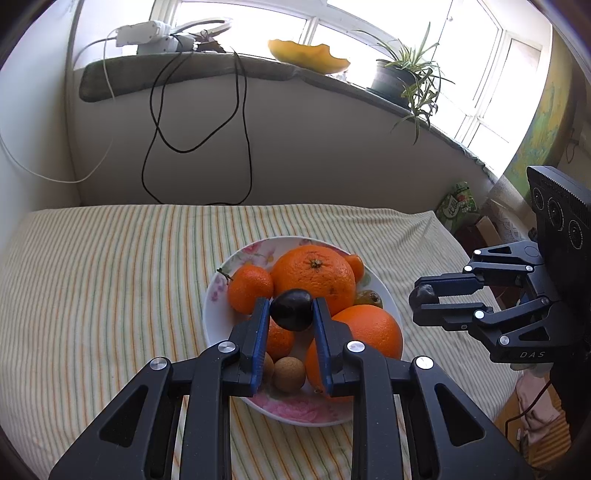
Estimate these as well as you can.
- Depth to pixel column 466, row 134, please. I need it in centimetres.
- About 136.0 cm from the camera.
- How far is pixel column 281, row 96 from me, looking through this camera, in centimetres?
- About 36.5 cm.
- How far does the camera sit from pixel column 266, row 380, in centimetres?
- 12.8 cm from the camera.
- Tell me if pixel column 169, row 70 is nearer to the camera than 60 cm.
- yes
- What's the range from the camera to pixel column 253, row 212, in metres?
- It's roughly 0.293 m from the lens.
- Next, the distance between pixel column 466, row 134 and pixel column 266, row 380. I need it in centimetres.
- Close to 225.2 cm.
